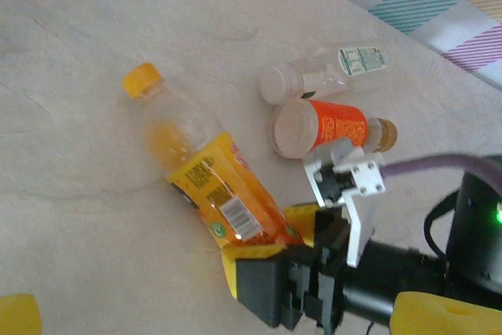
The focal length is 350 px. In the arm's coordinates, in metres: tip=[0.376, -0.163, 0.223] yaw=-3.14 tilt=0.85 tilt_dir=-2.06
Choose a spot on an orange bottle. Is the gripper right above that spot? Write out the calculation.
Orange bottle: pixel (217, 188)
Going straight down, the gripper lands at: (84, 289)
Offset right in the picture ≈ 0.081 m
Offset up in the picture ≈ 0.074 m
Picture right, in the arm's axes = (cos(yaw), sin(yaw)) = (cos(-3.14), sin(-3.14)) = (-1.000, -0.002)
Picture up, in the arm's axes = (-sin(yaw), cos(yaw)) = (0.002, -1.000)
Move = offset right × picture right + offset up × picture up = 0.081 × (-1.000, -0.002) + 0.074 × (0.002, -1.000) = (-0.081, -0.074) m
Target = tip + move = (0.376, -0.163) + (-0.081, -0.074) = (0.295, -0.237) m
Length of the move = √((-0.081)² + (-0.074)²) = 0.110 m
Lined up (within 0.02 m)? 0.110 ≥ 0.02, so no
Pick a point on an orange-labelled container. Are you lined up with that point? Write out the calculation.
Orange-labelled container: pixel (334, 126)
Going straight down, the gripper lands at: (84, 289)
Offset right in the picture ≈ 0.200 m
Offset up in the picture ≈ 0.145 m
Picture right, in the arm's axes = (cos(yaw), sin(yaw)) = (cos(-3.14), sin(-3.14)) = (-1.000, -0.002)
Picture up, in the arm's axes = (-sin(yaw), cos(yaw)) = (0.002, -1.000)
Move = offset right × picture right + offset up × picture up = 0.200 × (-1.000, -0.002) + 0.145 × (0.002, -1.000) = (-0.200, -0.145) m
Target = tip + move = (0.376, -0.163) + (-0.200, -0.145) = (0.176, -0.308) m
Length of the move = √((-0.200)² + (-0.145)²) = 0.247 m
Lined up (within 0.02 m)? 0.247 ≥ 0.02, so no
